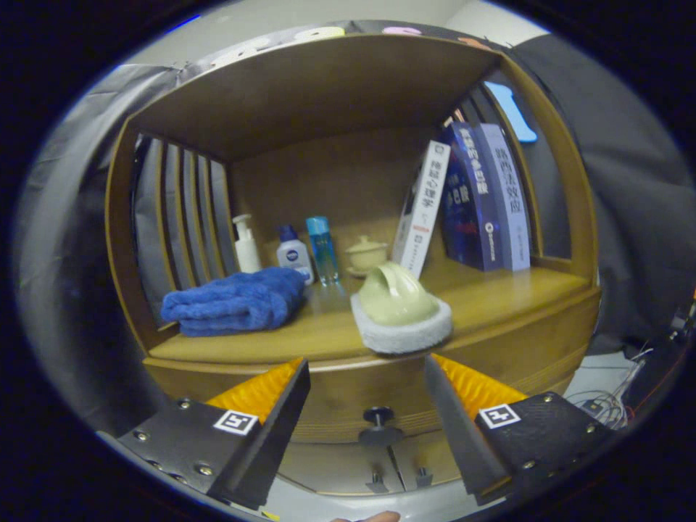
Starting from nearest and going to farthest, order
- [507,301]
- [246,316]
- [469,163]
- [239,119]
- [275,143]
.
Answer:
1. [507,301]
2. [246,316]
3. [469,163]
4. [239,119]
5. [275,143]

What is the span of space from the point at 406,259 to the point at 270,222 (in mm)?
333

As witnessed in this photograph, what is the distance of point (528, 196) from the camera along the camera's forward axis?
250 millimetres

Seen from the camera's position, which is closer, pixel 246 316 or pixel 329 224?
pixel 246 316

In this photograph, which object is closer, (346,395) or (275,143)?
(346,395)

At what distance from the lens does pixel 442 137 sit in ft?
1.075

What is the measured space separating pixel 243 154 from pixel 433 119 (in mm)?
454

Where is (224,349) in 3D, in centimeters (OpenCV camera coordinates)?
(-13.2, 10.4, 21.0)

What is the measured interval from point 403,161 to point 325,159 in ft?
0.584

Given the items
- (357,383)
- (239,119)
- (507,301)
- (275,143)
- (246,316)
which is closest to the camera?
(357,383)

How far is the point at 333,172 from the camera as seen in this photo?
50.2 centimetres

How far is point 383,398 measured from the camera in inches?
6.26

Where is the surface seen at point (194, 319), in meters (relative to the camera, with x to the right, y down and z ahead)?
(-0.191, 0.079, 0.241)

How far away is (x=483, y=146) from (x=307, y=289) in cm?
40.5

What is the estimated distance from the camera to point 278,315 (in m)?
0.243

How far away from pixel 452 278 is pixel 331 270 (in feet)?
0.733

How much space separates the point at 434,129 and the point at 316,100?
313 mm

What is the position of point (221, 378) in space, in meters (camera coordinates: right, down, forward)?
(-0.124, 0.126, 0.177)

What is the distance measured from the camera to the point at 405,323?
0.524ft

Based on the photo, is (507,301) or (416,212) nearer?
(507,301)

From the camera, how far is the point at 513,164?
0.832 feet

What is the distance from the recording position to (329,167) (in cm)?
50.0

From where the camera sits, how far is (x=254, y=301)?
0.775 feet
